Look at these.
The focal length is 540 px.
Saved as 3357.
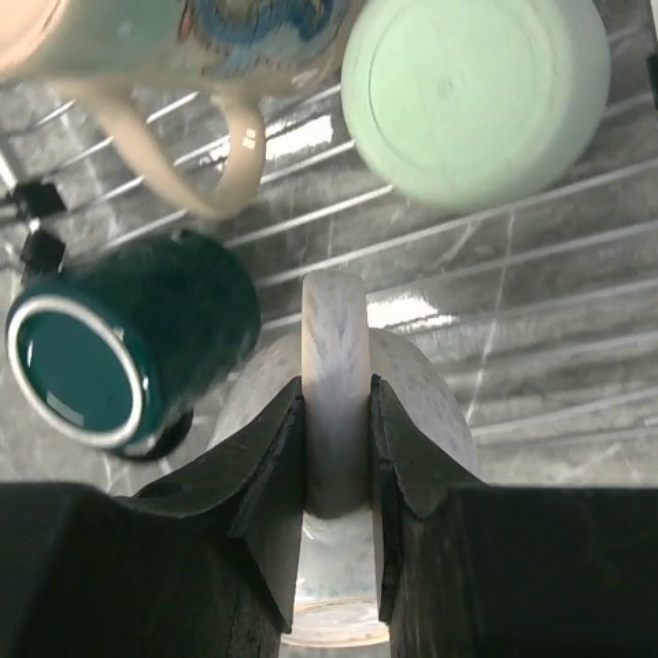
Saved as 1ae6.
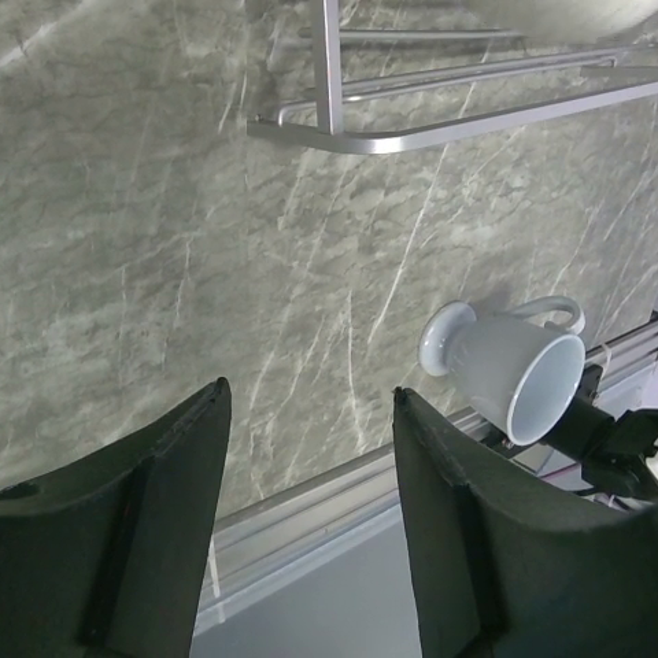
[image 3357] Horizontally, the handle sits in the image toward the left.
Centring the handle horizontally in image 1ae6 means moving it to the left.
